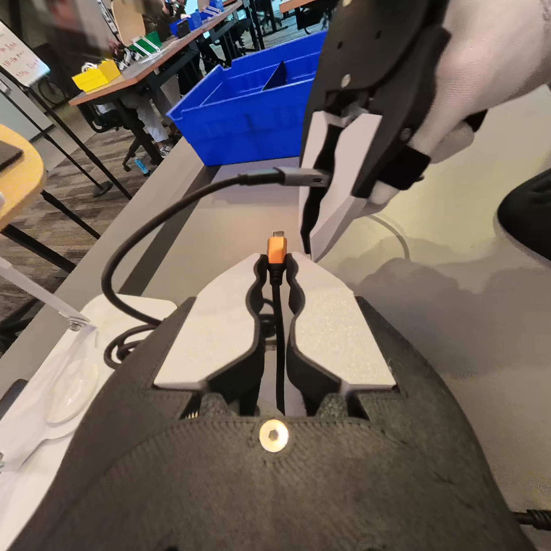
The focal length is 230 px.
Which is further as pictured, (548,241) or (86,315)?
(86,315)

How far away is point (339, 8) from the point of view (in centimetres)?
13.2

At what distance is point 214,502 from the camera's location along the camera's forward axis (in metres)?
0.041

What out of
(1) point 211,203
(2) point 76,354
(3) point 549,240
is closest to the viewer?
(3) point 549,240

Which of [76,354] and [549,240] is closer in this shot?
[549,240]

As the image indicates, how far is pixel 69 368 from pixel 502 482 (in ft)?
1.245

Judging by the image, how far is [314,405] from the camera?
17.8 cm

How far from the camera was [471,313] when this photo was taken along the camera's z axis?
7.24 inches

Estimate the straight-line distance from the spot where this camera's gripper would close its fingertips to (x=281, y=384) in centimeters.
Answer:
8.0

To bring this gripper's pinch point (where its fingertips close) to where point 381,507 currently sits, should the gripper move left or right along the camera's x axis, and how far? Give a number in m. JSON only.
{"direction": "right", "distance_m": 0.018}

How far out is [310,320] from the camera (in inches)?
3.24

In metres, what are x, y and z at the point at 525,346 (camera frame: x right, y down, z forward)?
(0.176, 0.050, 0.163)

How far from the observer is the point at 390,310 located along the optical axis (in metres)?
0.203

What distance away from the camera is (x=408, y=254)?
229mm

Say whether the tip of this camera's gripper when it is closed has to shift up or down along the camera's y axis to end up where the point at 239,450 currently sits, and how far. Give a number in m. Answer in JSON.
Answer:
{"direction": "down", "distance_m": 0.046}

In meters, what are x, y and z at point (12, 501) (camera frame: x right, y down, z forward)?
(-0.228, 0.196, 0.201)

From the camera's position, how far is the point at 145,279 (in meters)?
0.323

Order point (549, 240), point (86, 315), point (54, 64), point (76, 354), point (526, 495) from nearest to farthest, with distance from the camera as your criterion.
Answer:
point (526, 495) < point (549, 240) < point (76, 354) < point (86, 315) < point (54, 64)

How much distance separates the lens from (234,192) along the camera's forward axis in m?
0.380

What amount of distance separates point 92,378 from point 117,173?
10.704 ft

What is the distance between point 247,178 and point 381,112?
0.254 feet

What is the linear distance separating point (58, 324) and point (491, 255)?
0.516m

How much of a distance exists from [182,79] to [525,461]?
3.464 meters

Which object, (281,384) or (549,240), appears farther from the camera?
(549,240)

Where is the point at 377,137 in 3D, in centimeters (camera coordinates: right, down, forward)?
(5.3, -7.1, 11.9)

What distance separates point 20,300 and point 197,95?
2.302m

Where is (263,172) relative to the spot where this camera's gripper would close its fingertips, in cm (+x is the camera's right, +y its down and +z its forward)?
(-0.8, -5.1, -0.5)
